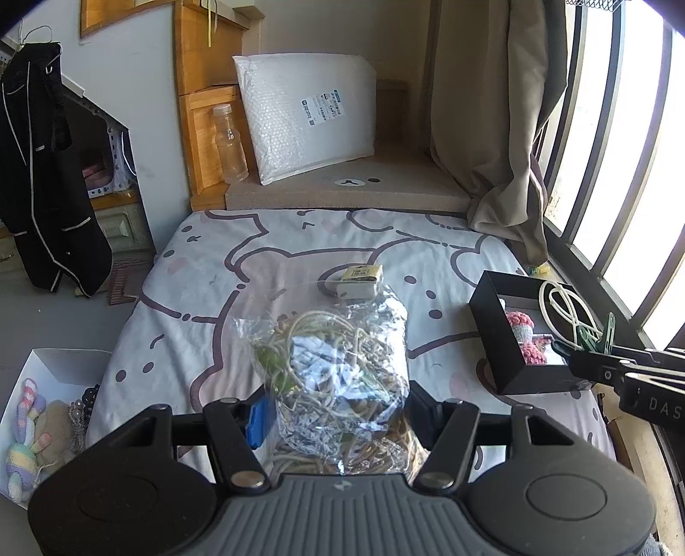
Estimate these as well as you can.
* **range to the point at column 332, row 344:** 13.3cm
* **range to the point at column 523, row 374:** 33.4cm
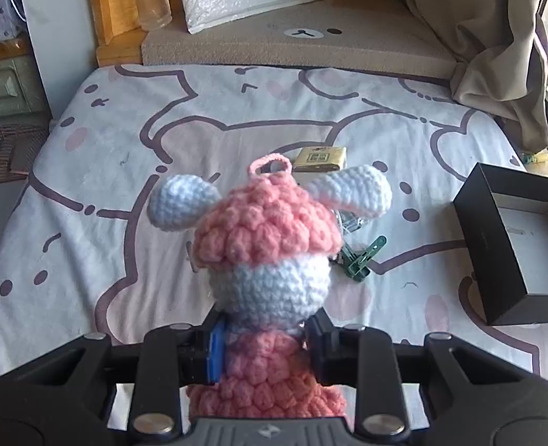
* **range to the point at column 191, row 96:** 54.4cm
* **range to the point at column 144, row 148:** 46.9cm
